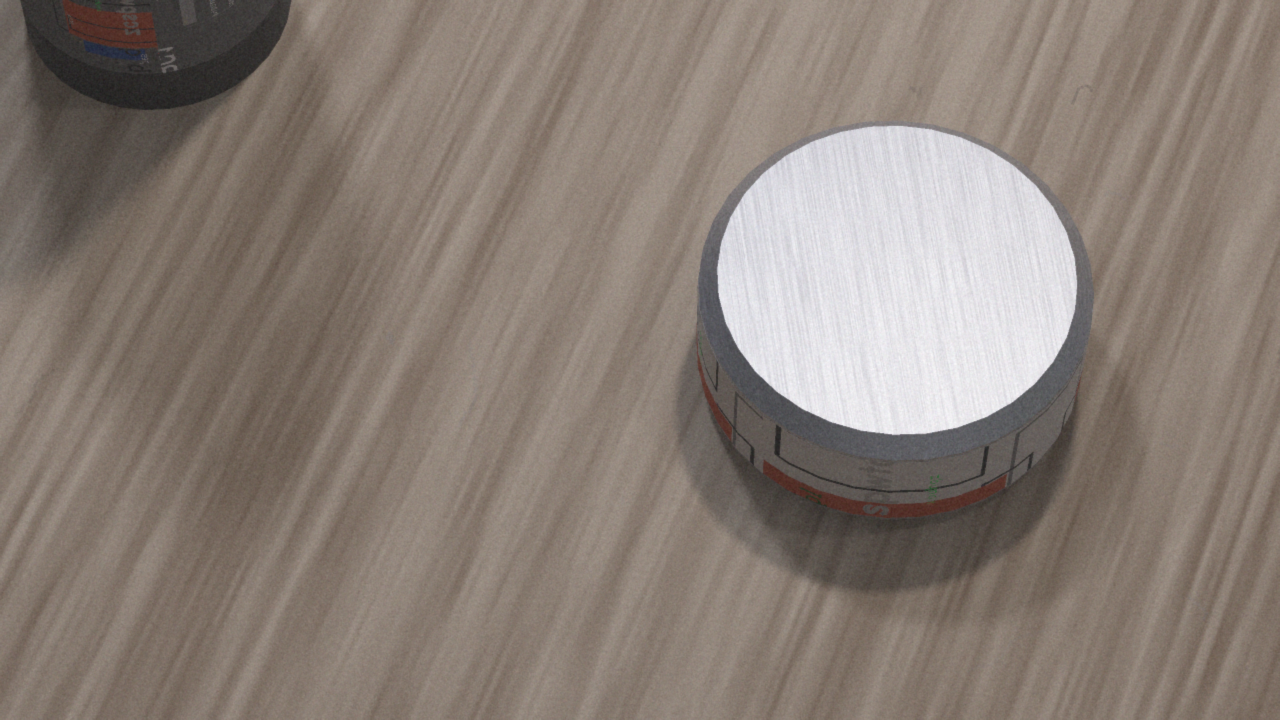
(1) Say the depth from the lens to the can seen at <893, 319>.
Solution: 84.4 centimetres.
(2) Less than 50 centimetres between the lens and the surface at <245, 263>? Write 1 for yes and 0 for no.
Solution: 0
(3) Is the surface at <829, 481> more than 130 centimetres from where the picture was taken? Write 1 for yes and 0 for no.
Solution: 0
